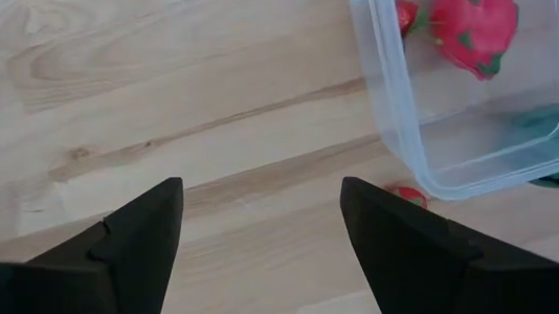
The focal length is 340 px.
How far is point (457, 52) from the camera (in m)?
0.221
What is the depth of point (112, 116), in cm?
26.5
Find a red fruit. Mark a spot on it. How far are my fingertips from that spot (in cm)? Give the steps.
Where the fingertips would meet: pixel (265, 195), depth ≈ 11.0 cm
Red fruit: pixel (474, 19), depth ≈ 21.3 cm
Ahead = object depth - fingertip depth = 21.3 - 11.0 = 10.3 cm
Right of the fingertips ≈ 14.3 cm
Down from the fingertips ≈ -9.3 cm
Distance = √(ahead² + right² + down²) = √(10.3² + 14.3² + (-9.3)²) = 19.9 cm
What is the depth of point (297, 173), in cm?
28.0
